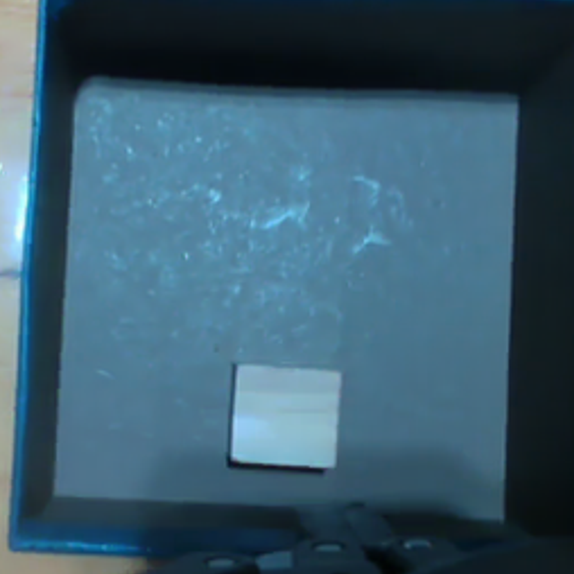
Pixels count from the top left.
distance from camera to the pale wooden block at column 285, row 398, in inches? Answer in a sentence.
The estimated depth of the pale wooden block at column 285, row 398 from the camera is 11.4 in.
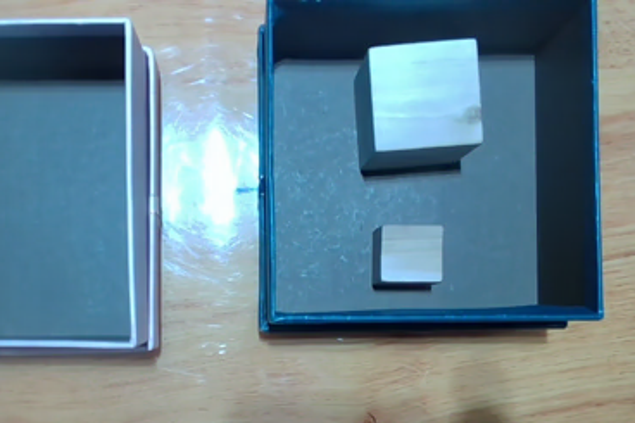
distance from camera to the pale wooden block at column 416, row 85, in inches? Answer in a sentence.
The estimated depth of the pale wooden block at column 416, row 85 from the camera is 14.4 in.
